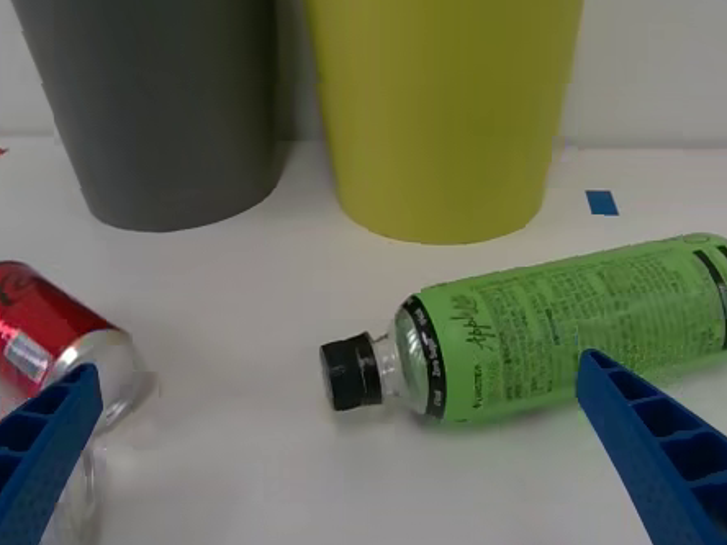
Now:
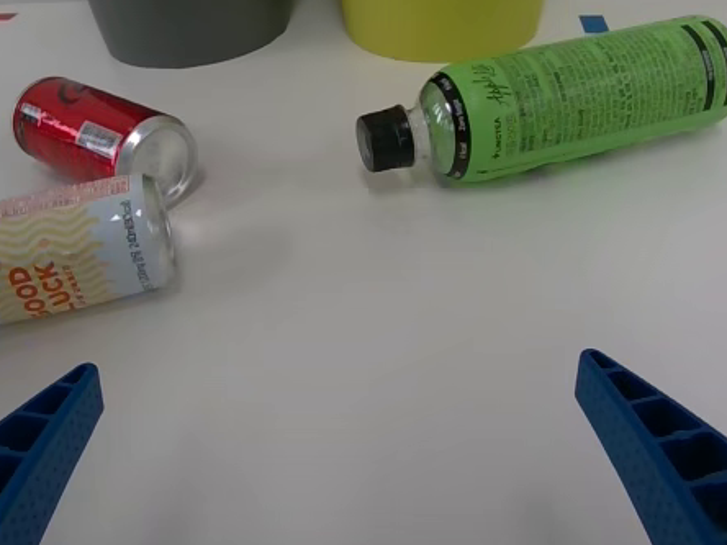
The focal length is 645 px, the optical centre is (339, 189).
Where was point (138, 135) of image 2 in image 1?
[74, 351]
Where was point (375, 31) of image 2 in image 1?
[364, 207]
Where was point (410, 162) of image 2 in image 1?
[377, 401]
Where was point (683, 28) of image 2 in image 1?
[696, 255]
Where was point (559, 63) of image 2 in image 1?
[551, 297]
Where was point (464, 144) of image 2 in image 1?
[438, 392]
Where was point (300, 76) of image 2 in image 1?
[280, 252]
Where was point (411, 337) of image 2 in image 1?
out of view
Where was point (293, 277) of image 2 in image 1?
out of view
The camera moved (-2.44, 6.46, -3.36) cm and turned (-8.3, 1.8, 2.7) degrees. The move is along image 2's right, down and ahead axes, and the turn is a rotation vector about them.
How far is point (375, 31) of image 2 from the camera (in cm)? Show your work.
Same point in image 1: (364, 207)
Lens distortion: small
Corrected for the turn = (364, 207) rotated by (8.3, -1.8, -2.7) degrees = (342, 113)
Shift in y = 113 − 31 = 82 px
Pixels from centre = 113 − 189 = -76 px
Depth = (focal length × move down − pixels from centre × move ahead) ÷ shift = (645 × 6.46 − (-76) × (-3.36)) ÷ 82 = (4166.7 − 255.36) ÷ 82 = 3911.34 ÷ 82 = 47.7 cm
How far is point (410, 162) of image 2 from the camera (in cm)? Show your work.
Same point in image 1: (377, 401)
Lens distortion: small
Corrected for the turn = (377, 401) rotated by (8.3, -1.8, -2.7) degrees = (363, 300)
Shift in y = 300 − 162 = 138 px
Pixels from centre = 300 − 189 = 111 px
Depth = (focal length × move down − pixels from centre × move ahead) ÷ shift = (645 × 6.46 − 111 × (-3.36)) ÷ 138 = (4166.7 − (-372.96)) ÷ 138 = 4539.66 ÷ 138 = 32.9 cm
